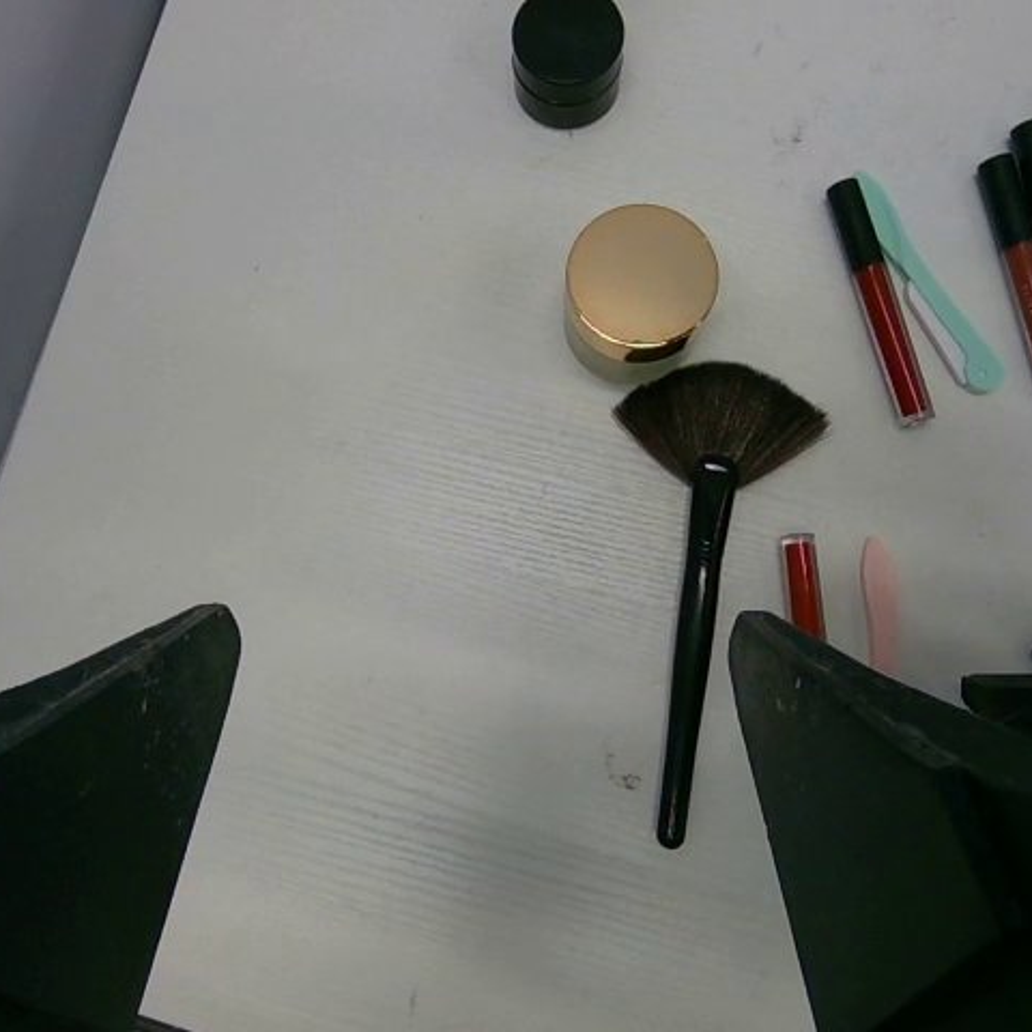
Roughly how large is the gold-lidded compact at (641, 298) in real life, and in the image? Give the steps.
Actual size ≈ 6.3 cm
Endpoints: (641, 205), (641, 379)
Size in the image = 379 - 205 = 174 px
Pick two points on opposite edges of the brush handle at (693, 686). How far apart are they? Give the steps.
Actual size ≈ 14.7 cm
Endpoints: (676, 849), (718, 460)
Size in the image = √((718 - 676)² + (849 - 460)²) = 391 px
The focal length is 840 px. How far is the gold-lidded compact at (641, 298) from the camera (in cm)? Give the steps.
Distance = focal length · actual size / size in the image = 840 · 6.3 / 174 = 30.4 cm
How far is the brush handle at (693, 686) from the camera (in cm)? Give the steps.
Distance = focal length · actual size / size in the image = 840 · 14.7 / 391 = 31.6 cm
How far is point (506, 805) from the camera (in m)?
0.322
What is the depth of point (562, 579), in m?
0.332
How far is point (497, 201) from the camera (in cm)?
35.4
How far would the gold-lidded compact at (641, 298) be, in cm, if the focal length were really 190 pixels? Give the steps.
Distance = focal length · actual size / size in the image = 190 · 6.3 / 174 = 6.9 cm
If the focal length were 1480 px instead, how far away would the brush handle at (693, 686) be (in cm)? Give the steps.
Distance = focal length · actual size / size in the image = 1480 · 14.7 / 391 = 55.6 cm
